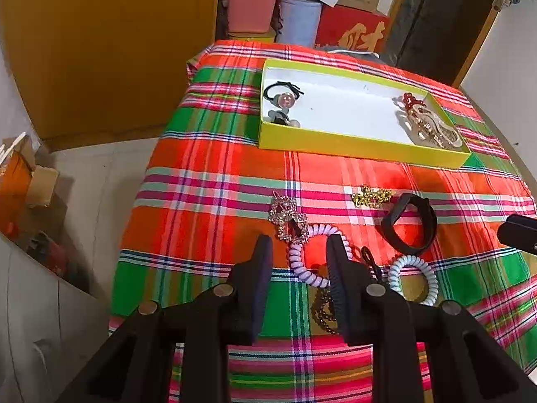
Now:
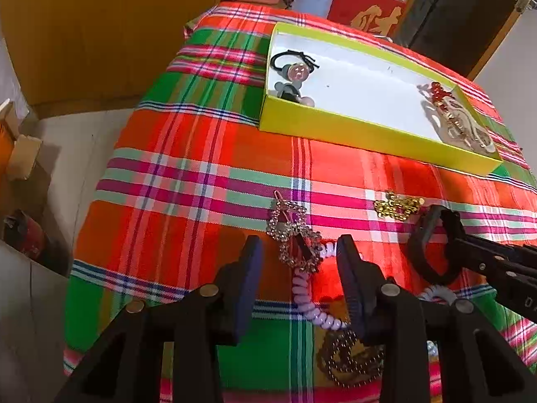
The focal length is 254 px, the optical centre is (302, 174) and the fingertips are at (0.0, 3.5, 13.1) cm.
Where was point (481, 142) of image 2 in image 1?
[448, 139]
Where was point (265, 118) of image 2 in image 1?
[262, 138]
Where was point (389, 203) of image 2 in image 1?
[364, 195]
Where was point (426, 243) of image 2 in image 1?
[397, 223]
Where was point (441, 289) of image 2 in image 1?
[414, 259]
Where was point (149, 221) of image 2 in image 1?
[182, 217]
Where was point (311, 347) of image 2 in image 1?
[306, 303]
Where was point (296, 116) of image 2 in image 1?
[287, 135]
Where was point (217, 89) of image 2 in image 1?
[223, 118]
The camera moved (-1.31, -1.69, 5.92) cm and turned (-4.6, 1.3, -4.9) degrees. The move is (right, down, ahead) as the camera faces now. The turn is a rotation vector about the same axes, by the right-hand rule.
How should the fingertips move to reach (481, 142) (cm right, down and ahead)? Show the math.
Same point in image 1: (448, 139)
Lens distortion: too large to triangulate
Depth ≈ 23.6 cm
Right of the camera ≈ 20.5 cm
Down from the camera ≈ -3.8 cm
Offset = (right, down, depth) - fingertips = (20.5, -3.8, 23.6) - (0.0, 3.5, 13.1) = (20.5, -7.3, 10.5) cm
If I closed now, would that point be between the fingertips? no
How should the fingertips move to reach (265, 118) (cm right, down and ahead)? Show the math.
Same point in image 1: (262, 138)
Lens distortion: small
Corrected for the turn = (262, 138) rotated by (4.6, -1.3, 4.9) degrees = (260, 113)
Shift in x = 260 - 265 = -5 px, too small to triangulate
Depth ≈ 18.2 cm
Right of the camera ≈ -2.7 cm
Down from the camera ≈ -4.2 cm
Offset = (right, down, depth) - fingertips = (-2.7, -4.2, 18.2) - (0.0, 3.5, 13.1) = (-2.7, -7.7, 5.1) cm
If I closed now, would that point be between the fingertips? no
